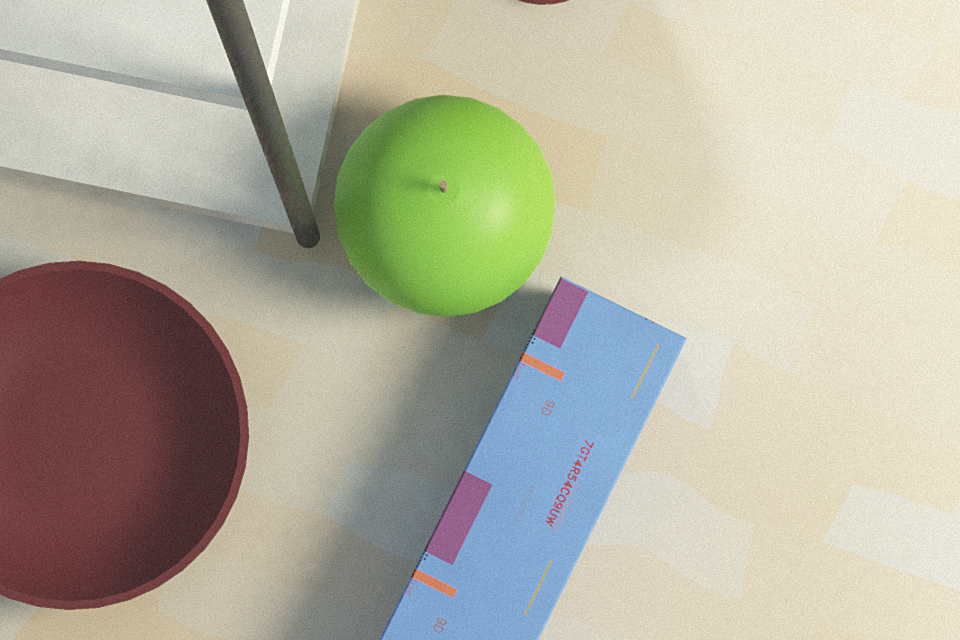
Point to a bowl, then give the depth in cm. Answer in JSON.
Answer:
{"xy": [110, 434], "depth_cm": 116.5}

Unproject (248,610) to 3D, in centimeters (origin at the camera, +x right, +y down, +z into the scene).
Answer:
(-7.9, 9.9, 116.2)

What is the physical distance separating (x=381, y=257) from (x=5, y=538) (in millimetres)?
164

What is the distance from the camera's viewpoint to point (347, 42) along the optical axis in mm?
1175

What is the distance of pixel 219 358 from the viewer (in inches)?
45.20

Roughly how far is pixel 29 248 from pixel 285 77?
0.352 feet

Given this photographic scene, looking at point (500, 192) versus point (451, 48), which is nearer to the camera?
point (500, 192)

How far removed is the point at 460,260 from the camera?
111.3 centimetres

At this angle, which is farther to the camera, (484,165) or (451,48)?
(451,48)

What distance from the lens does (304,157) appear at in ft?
3.818

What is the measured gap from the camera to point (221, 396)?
115.3cm

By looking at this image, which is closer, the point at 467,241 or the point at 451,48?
the point at 467,241

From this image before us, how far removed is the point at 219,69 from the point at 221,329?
25.2cm

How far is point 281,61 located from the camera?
1.168 m

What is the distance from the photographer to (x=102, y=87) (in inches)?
45.94

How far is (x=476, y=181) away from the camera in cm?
111.2

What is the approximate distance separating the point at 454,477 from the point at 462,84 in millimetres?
137

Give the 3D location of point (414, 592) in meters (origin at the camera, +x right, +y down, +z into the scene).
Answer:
(-0.022, 0.090, 1.123)
